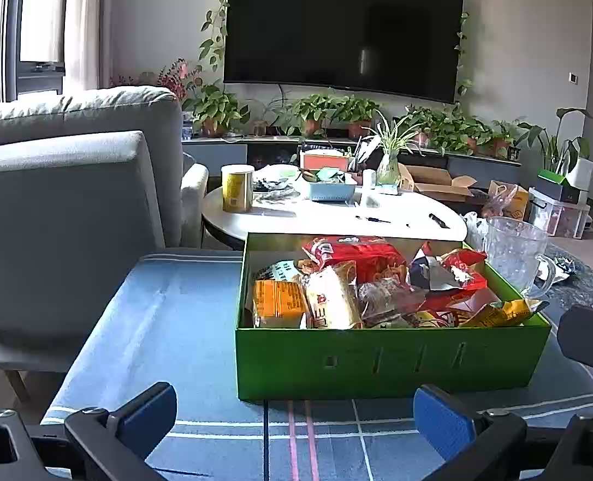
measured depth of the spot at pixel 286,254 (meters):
0.5
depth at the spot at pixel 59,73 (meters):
1.9
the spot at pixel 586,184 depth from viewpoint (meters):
2.6
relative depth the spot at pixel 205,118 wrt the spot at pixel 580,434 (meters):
2.3
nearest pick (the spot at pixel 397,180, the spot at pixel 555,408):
spot at pixel 555,408
